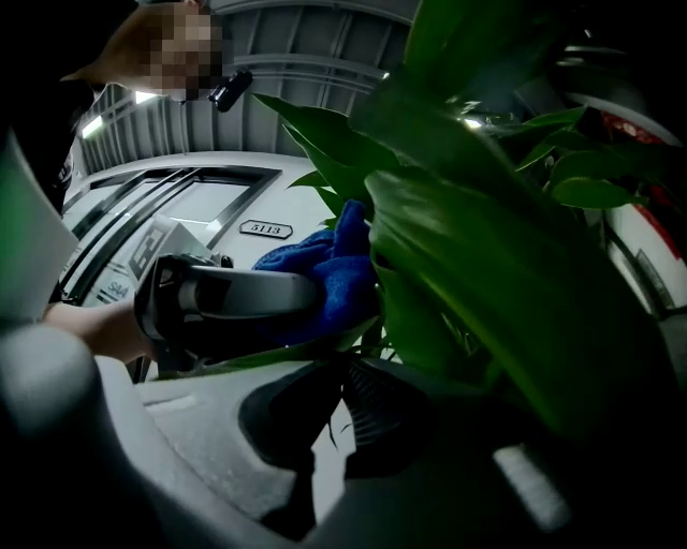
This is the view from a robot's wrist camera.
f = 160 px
Could you estimate how far point x=288, y=283 is from the camera?
Roughly 91 mm from the viewpoint.
If I'm looking through this camera, how far away is point x=217, y=144?
I'd say 1461 mm.
Point x=260, y=238 — depth?
I'd estimate 686 mm.
Between point x=280, y=134 and point x=233, y=210, which is further from where the shot was taken?
Point x=280, y=134, by depth.
Out of point x=291, y=212 and point x=279, y=164, which is closer in?
Pretty sure it's point x=291, y=212.
